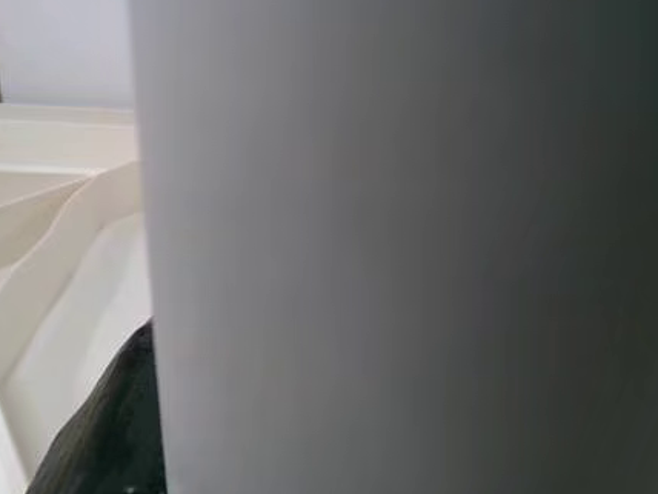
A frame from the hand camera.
closest between the spot at <485, 436> and the spot at <71, 273> - the spot at <485, 436>
viewer distance to the spot at <33, 46> - 504 mm
the spot at <251, 65> camera range - 49 mm
the spot at <451, 23> distance to camera - 46 mm
the spot at <634, 425> depth (from camera) - 58 mm
the spot at <33, 46> ↔ the spot at <485, 436> distance - 550 mm
range to the spot at <644, 59> - 46 mm
